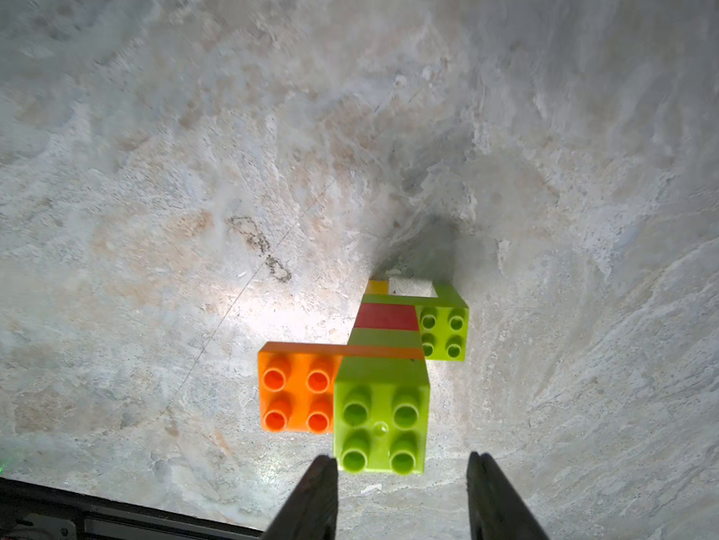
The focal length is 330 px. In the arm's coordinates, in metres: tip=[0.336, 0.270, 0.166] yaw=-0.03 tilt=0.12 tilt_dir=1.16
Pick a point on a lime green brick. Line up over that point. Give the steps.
Lime green brick: pixel (382, 387)
Where the gripper would land: (394, 404)
Gap right in the image: about -0.004 m
Gap up in the image: about 0.007 m
Image right, in the arm's axes = (cos(yaw), sin(yaw)) = (cos(-0.03), sin(-0.03)) = (1.000, -0.030)
Image up, in the arm's axes = (-sin(yaw), cos(yaw)) = (0.030, 1.000)
Move = gap right * image right + gap up * image up = -0.004 * (1.000, -0.030) + 0.007 * (0.030, 1.000) = (-0.004, 0.007) m
Target = tip + move = (0.336, 0.270) + (-0.004, 0.007) = (0.332, 0.277) m
Length of the move = sqrt((-0.004)^2 + 0.007^2) = 0.008 m
Lined up before the move (within 0.02 m)? 0.008 < 0.02, so yes
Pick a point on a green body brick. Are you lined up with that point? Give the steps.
Green body brick: pixel (441, 311)
Where the gripper would land: (394, 404)
Gap right in the image: about 0.032 m
Gap up in the image: about -0.003 m
Image right, in the arm's axes = (cos(yaw), sin(yaw)) = (cos(-0.03), sin(-0.03)) = (1.000, -0.030)
Image up, in the arm's axes = (-sin(yaw), cos(yaw)) = (0.030, 1.000)
Move = gap right * image right + gap up * image up = 0.032 * (1.000, -0.030) + (-0.003) * (0.030, 1.000) = (0.032, -0.004) m
Target = tip + move = (0.336, 0.270) + (0.032, -0.004) = (0.368, 0.266) m
Length of the move = sqrt(0.032^2 + (-0.004)^2) = 0.032 m
Lined up (within 0.02 m)? 0.032 >= 0.02, so no
